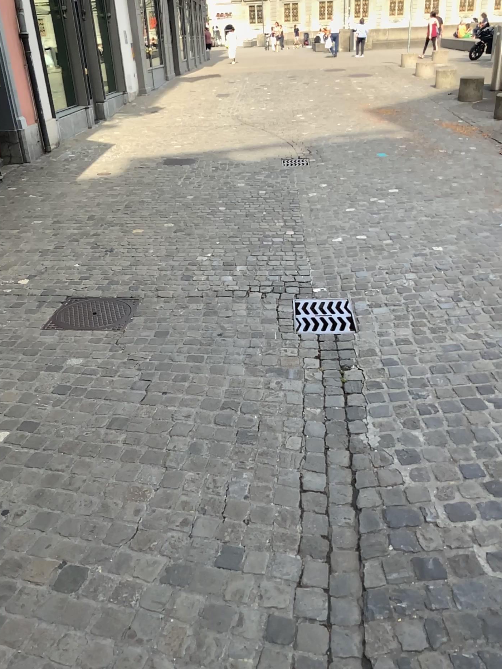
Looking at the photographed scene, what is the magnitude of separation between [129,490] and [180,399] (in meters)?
0.65

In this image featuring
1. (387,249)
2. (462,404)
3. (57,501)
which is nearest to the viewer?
(57,501)

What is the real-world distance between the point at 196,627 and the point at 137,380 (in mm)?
1456

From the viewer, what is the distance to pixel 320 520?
2.06 metres

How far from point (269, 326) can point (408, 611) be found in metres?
1.99

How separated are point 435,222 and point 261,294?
2000 mm

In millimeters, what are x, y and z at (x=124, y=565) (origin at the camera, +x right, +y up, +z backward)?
(-419, -765, -1896)

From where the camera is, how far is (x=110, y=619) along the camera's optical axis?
1724 mm

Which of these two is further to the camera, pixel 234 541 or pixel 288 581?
pixel 234 541

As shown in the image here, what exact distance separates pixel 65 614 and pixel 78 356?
5.43 feet

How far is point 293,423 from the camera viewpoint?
2.59 meters

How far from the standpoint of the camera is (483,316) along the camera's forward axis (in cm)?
337

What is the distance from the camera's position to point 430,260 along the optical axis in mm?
4251

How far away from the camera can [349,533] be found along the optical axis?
200 centimetres

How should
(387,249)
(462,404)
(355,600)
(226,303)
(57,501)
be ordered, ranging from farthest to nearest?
(387,249), (226,303), (462,404), (57,501), (355,600)

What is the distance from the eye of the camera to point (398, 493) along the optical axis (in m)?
2.15

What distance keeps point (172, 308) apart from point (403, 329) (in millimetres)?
1474

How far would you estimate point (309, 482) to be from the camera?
2.25m

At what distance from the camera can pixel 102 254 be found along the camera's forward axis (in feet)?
15.3

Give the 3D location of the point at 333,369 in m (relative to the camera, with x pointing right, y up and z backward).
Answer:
(0.43, -0.19, -2.99)

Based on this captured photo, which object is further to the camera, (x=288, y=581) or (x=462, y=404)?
(x=462, y=404)

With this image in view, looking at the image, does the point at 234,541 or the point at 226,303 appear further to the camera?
the point at 226,303

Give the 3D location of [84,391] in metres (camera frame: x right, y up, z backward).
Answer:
(-0.83, -0.28, -2.85)
